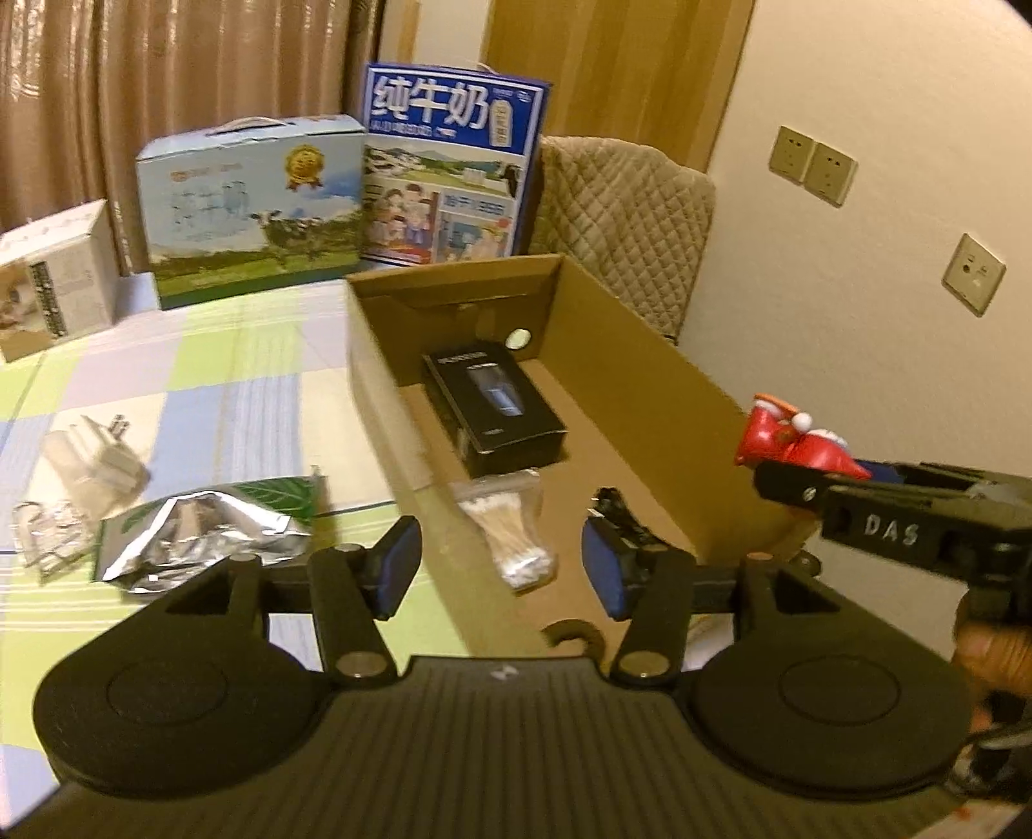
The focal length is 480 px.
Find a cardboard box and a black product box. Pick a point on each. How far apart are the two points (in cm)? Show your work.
Cardboard box: pixel (249, 205), depth: about 46.0 cm
Black product box: pixel (500, 423), depth: about 38.3 cm
Gap in the image plane: about 37.8 cm
Depth gap = 46.0 - 38.3 = 7.7 cm
Total distance = sqrt(gap in the image plane^2 + depth gap^2) = sqrt(37.8^2 + 7.7^2) = 38.6 cm
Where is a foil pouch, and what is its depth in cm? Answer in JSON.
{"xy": [155, 546], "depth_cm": 25.5}
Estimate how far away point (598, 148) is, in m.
0.668
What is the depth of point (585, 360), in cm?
45.7
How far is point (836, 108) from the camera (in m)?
0.526
